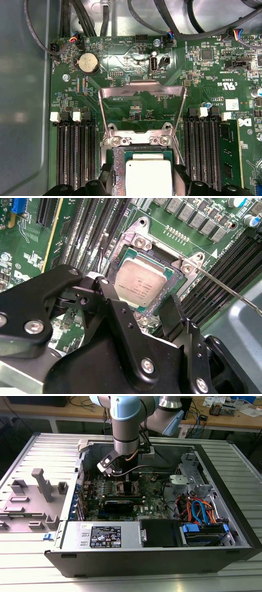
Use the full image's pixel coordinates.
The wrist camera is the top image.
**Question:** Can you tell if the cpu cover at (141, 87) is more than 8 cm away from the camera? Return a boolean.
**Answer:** true

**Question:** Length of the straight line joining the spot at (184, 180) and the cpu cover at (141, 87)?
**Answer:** 8.9 cm

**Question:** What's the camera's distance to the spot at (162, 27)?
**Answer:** 18.6 cm

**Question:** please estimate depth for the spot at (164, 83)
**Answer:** 16.6 cm

